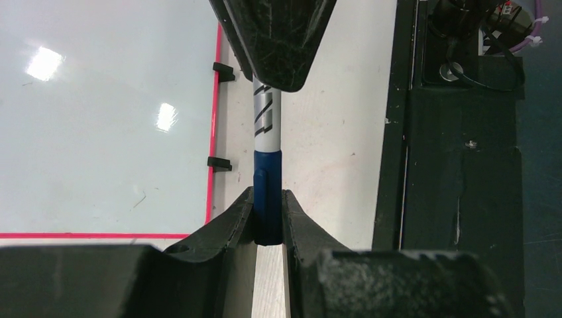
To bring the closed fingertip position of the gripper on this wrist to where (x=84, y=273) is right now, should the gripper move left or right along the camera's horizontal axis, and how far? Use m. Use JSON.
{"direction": "left", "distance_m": 0.017}

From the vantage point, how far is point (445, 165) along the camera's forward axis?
1.214 ft

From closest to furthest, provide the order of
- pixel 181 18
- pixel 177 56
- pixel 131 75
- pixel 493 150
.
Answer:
pixel 493 150
pixel 131 75
pixel 177 56
pixel 181 18

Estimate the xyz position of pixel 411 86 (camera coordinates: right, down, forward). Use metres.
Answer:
(0.189, -0.109, 0.407)

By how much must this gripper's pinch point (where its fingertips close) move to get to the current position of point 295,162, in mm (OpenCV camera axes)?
(29, -17, 261)

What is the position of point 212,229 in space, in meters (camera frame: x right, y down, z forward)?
(-0.021, 0.021, 0.090)

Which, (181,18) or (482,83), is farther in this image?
(181,18)

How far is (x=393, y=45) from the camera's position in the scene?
427 millimetres

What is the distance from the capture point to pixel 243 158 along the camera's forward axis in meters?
0.425

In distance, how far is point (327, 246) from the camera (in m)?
0.077

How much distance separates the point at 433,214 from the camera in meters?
0.360

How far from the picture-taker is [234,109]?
1.471 feet

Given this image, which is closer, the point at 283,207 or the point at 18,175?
the point at 283,207

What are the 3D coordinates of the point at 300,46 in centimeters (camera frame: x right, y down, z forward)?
(0.6, -3.1, 7.6)

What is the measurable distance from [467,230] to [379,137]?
0.517ft

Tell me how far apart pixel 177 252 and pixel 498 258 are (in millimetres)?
397

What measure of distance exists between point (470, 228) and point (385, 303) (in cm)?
39.3

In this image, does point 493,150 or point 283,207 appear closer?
point 283,207

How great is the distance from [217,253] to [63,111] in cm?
40.9

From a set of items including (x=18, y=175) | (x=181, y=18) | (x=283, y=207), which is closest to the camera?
(x=283, y=207)

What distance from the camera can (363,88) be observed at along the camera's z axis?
42.0 centimetres

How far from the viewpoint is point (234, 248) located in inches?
3.04

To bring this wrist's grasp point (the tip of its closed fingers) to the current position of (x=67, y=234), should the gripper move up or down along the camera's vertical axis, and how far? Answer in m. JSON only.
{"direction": "down", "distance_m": 0.066}

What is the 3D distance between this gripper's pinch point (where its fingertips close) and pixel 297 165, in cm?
26.1

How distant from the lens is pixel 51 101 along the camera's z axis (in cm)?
36.5

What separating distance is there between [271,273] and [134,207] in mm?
193

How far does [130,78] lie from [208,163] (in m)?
0.176
